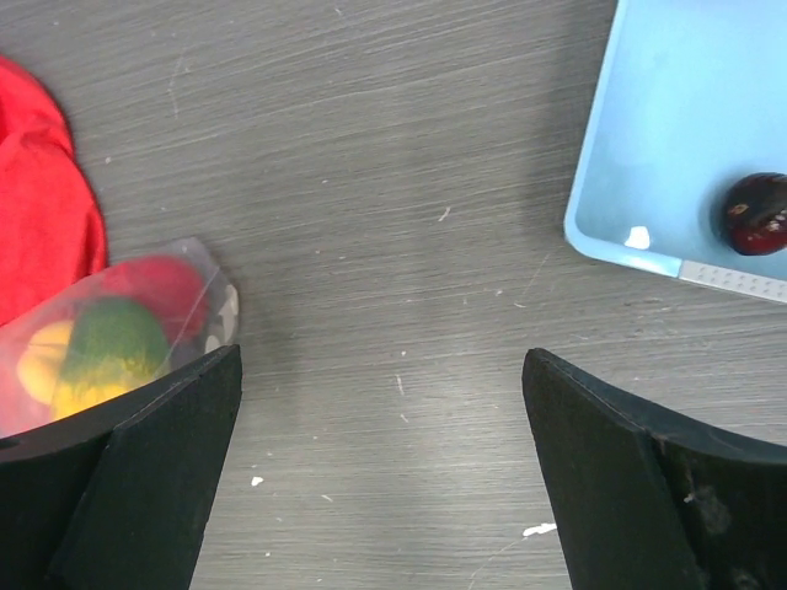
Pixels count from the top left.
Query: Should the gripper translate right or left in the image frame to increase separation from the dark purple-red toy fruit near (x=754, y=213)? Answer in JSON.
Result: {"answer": "left"}
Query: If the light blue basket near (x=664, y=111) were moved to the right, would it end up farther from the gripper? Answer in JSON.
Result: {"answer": true}
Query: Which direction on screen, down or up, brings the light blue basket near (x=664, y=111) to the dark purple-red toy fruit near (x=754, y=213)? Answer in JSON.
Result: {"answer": "down"}
